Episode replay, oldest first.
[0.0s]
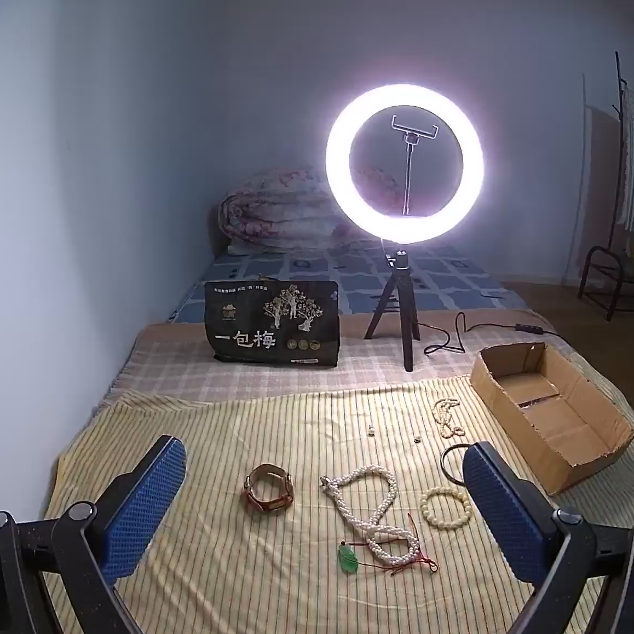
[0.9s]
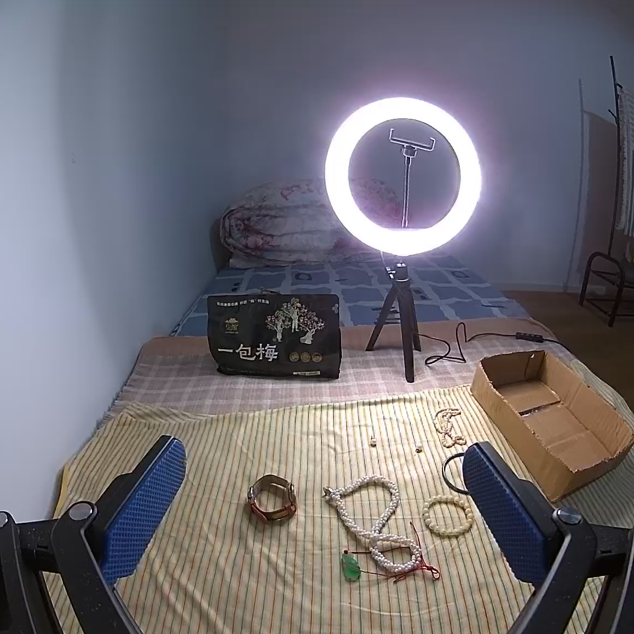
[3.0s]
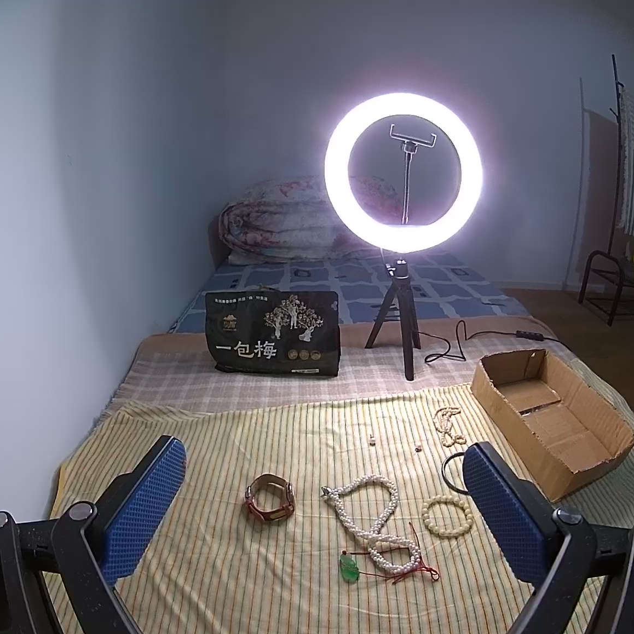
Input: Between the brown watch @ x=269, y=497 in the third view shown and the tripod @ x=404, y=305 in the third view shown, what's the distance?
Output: As the crow flies, the brown watch @ x=269, y=497 in the third view shown to the tripod @ x=404, y=305 in the third view shown is 38.0 cm.
